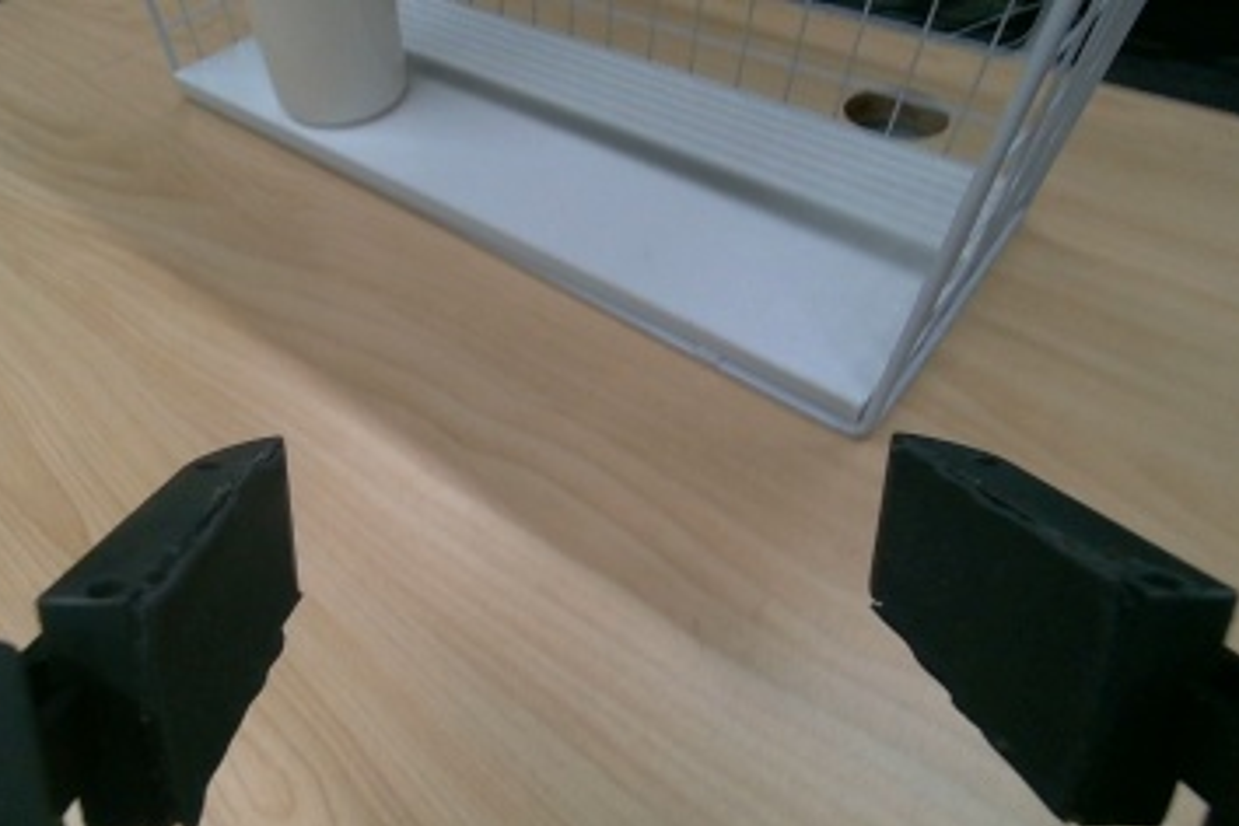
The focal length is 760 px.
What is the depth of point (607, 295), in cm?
29.3
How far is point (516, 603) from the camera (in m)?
0.223
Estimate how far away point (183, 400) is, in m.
0.278
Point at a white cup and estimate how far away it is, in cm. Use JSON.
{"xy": [330, 40], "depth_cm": 32.8}
